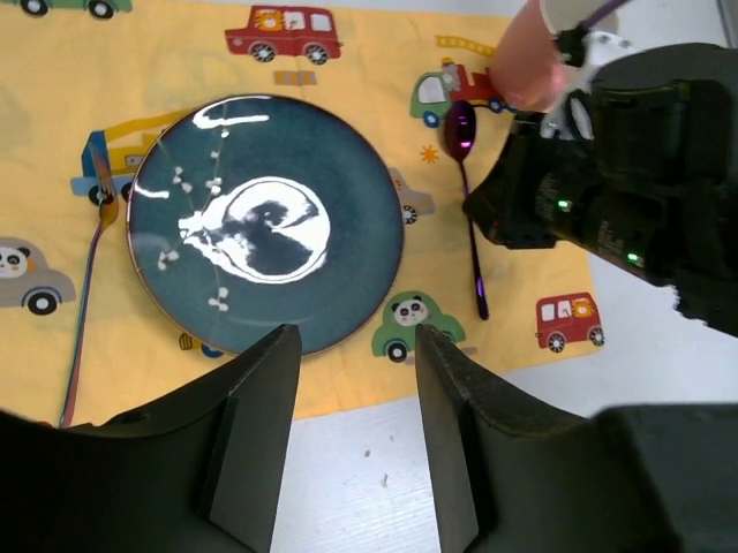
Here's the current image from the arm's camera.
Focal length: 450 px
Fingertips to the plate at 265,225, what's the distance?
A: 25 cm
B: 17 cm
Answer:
A: 25 cm
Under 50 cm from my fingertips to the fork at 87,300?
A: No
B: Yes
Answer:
B: Yes
